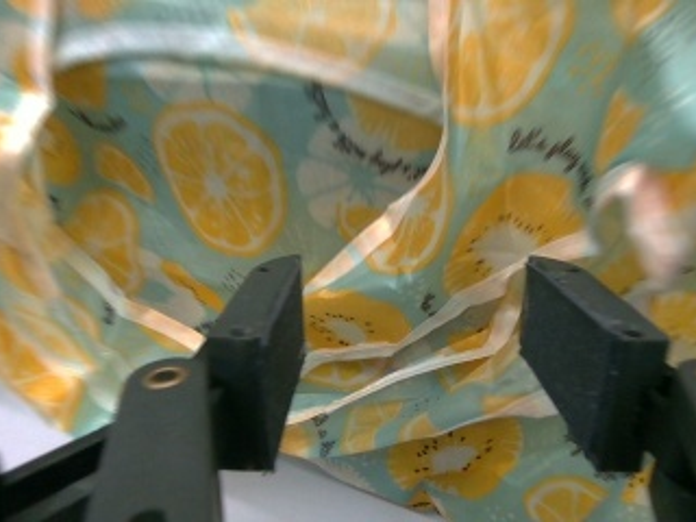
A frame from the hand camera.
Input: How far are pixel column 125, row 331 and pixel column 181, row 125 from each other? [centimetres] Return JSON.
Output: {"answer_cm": 8.8}
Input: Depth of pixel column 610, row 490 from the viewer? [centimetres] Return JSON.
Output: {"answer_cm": 14.8}
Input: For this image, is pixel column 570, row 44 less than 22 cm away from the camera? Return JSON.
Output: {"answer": true}
